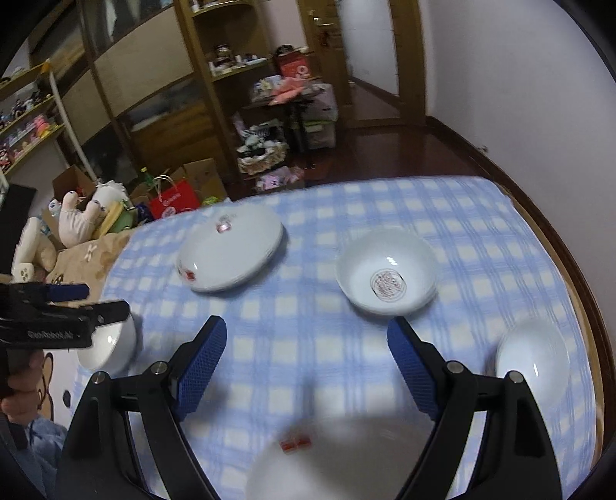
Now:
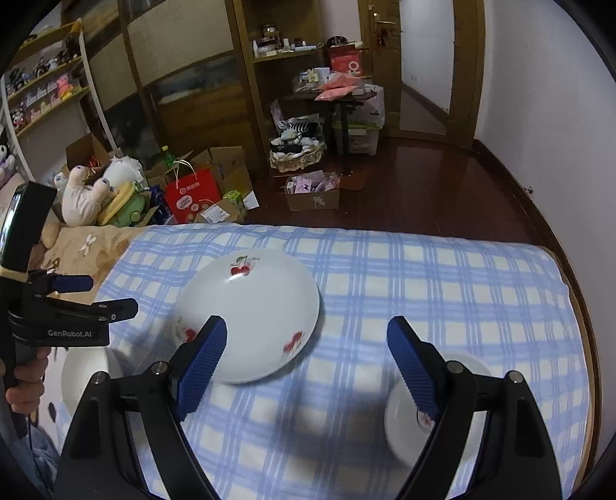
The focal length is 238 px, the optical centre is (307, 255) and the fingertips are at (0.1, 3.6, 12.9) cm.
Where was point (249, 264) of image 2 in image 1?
[230, 221]
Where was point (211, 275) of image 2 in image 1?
[201, 235]
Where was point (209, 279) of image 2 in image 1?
[200, 239]
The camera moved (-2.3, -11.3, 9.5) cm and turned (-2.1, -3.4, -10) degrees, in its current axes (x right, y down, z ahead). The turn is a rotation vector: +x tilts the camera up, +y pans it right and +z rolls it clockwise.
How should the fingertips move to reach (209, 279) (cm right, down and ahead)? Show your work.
Match in image 1: (200, 239)
Lens distortion: too large to triangulate
Depth ≈ 32.1 cm
Right of the camera ≈ -14.2 cm
Down from the camera ≈ 3.5 cm
Offset = (right, down, depth) - fingertips = (-14.2, 3.5, 32.1) - (0.1, 3.6, 12.9) = (-14.3, -0.1, 19.2) cm
Between the fingers? no
